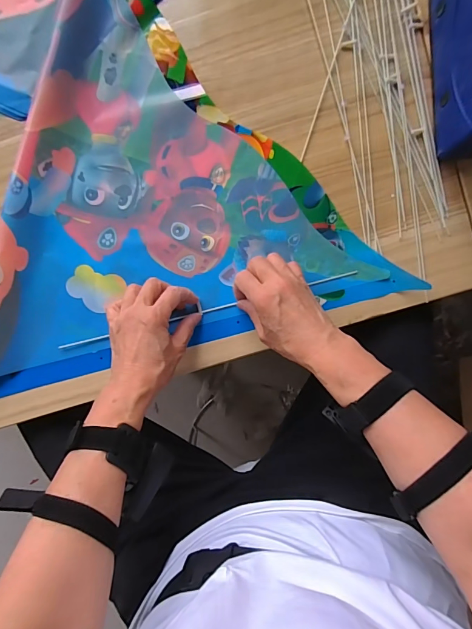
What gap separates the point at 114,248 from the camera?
437 mm

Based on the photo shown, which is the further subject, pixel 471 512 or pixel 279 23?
pixel 279 23

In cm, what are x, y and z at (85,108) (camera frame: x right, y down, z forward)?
(-17.3, -23.4, 42.4)

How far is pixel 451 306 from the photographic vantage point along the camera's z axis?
959mm

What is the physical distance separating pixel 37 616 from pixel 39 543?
0.138 ft

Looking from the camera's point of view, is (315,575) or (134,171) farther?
(134,171)

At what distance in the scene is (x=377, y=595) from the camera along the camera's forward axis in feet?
0.971

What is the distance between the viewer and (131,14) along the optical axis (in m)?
0.423

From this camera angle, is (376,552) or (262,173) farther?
(262,173)

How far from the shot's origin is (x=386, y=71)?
0.437m

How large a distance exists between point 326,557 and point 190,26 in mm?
569

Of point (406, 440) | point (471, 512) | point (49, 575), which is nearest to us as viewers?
point (49, 575)

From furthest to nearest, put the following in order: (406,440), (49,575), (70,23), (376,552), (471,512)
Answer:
(70,23)
(376,552)
(406,440)
(471,512)
(49,575)

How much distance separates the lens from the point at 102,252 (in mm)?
434

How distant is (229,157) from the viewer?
43.8 centimetres

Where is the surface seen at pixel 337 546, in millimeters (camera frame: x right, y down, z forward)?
(95, 218, 348)

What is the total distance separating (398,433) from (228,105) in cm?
38.6

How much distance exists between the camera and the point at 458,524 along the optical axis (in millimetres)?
270

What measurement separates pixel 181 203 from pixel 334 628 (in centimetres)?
40.9

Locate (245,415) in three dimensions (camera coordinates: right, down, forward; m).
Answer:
(0.022, 0.264, 0.962)

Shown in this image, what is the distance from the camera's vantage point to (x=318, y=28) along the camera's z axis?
0.435m

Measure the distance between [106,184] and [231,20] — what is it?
23.1 centimetres

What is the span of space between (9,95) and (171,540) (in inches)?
21.33
